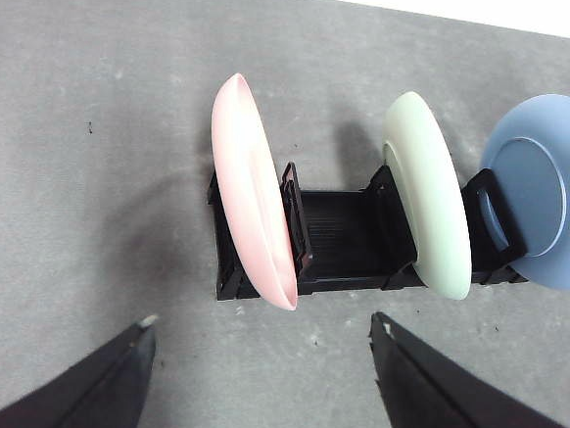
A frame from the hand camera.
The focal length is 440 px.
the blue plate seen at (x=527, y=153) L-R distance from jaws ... 26cm right
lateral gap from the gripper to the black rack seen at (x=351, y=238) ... 10cm right
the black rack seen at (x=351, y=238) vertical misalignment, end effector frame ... 12cm down
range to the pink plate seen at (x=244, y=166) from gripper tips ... 18cm
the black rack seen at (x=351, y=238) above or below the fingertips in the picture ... above
